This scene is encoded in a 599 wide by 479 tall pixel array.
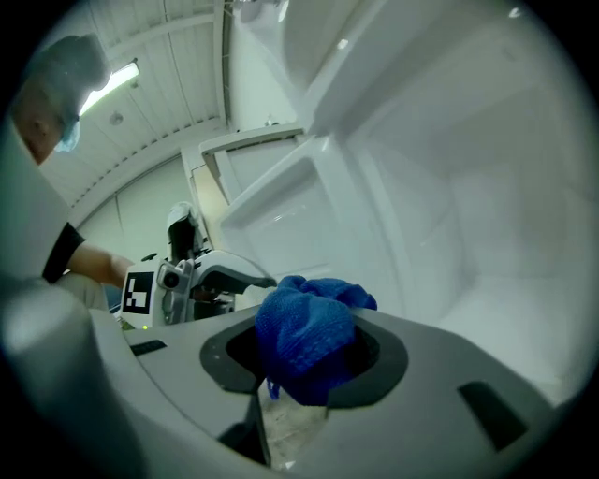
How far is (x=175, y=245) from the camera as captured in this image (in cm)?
116.8

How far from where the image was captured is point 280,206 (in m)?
0.24

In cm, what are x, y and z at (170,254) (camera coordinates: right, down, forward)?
(-129.1, 17.3, 110.2)

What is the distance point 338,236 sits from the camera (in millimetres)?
205

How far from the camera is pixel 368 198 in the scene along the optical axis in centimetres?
14.5

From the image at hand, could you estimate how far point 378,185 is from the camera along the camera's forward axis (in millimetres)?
133

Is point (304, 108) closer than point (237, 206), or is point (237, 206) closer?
point (304, 108)

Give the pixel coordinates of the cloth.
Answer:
[304,337]

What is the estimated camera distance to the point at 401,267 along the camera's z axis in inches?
5.71

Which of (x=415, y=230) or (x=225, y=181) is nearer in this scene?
(x=415, y=230)

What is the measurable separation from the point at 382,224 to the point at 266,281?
13.9 centimetres

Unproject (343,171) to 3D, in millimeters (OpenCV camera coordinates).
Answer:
(47, -72, 144)

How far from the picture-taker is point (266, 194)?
221 mm

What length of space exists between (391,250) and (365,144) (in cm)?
12.0

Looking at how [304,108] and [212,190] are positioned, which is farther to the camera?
[212,190]

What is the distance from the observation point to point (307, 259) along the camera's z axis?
248 millimetres

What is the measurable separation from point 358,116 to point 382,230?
12.3cm

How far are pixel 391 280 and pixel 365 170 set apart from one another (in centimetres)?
13.4
